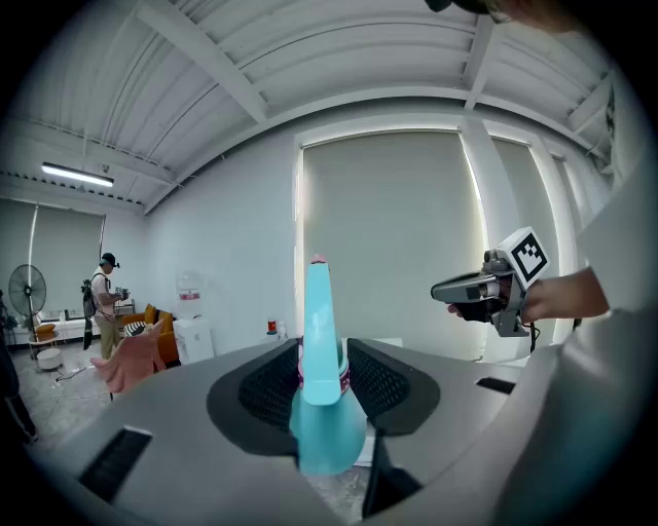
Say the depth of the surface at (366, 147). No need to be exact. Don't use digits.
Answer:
One hundred twenty centimetres.
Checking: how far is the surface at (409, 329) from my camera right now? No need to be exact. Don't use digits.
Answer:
One hundred four centimetres.
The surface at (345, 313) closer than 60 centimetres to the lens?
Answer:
No.
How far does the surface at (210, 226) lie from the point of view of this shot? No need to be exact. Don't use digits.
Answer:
One hundred forty-eight centimetres.
